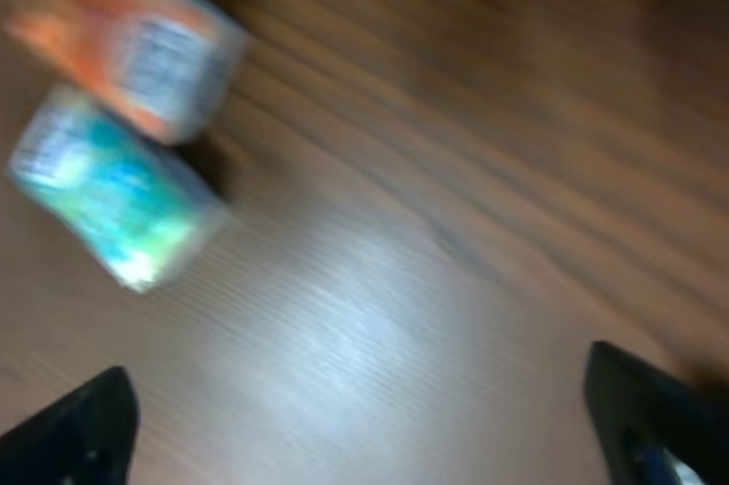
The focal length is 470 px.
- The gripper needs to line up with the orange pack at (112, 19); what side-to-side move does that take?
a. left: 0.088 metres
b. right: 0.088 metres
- a
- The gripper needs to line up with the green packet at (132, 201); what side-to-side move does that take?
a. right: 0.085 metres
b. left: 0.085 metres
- b
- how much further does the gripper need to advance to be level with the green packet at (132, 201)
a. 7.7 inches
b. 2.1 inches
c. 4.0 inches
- c
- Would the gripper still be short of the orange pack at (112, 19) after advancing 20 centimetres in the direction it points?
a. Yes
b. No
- b
